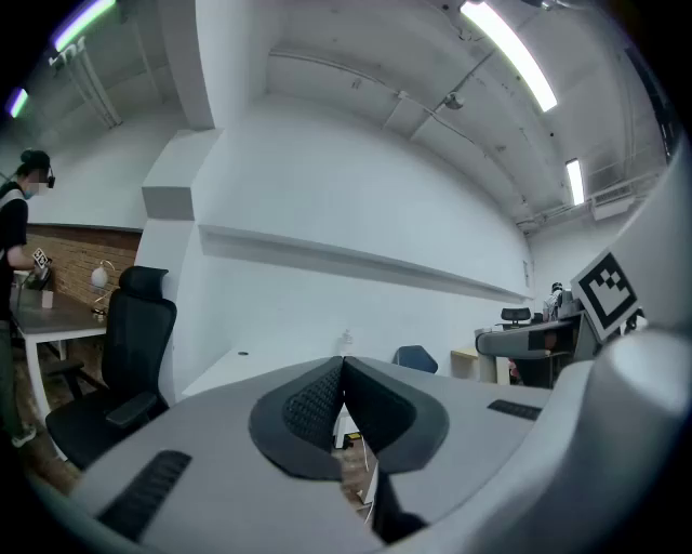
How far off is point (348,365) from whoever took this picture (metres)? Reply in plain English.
It's 0.10 meters away.
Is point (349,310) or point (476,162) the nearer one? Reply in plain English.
Point (349,310) is nearer the lens.
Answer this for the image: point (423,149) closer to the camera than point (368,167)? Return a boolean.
False
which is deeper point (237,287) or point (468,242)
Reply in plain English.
That's point (468,242).
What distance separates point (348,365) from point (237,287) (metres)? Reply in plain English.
Looks like 1.04 meters.
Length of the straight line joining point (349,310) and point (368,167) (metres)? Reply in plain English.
I get 1.14 meters.
